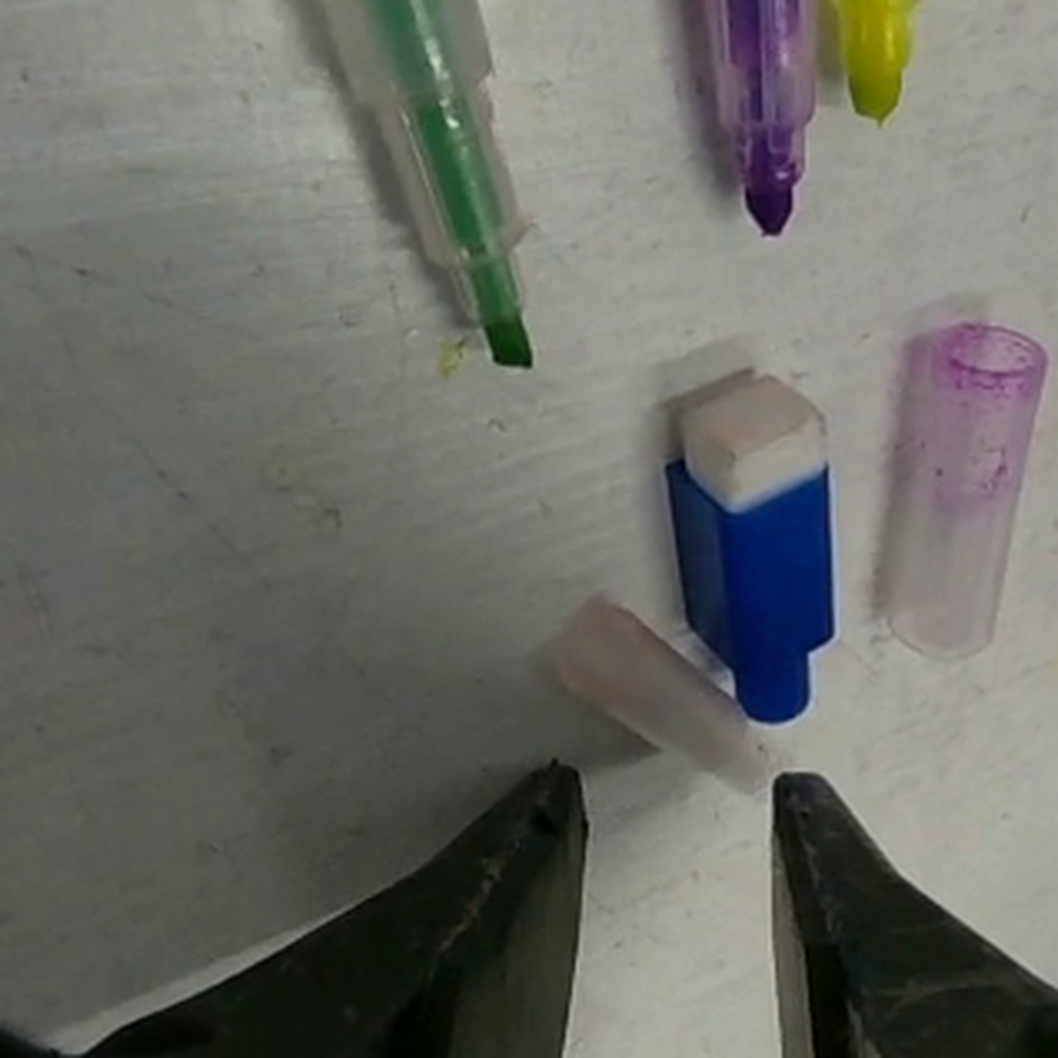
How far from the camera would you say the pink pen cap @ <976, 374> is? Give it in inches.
The camera is 6 inches from the pink pen cap @ <976, 374>.

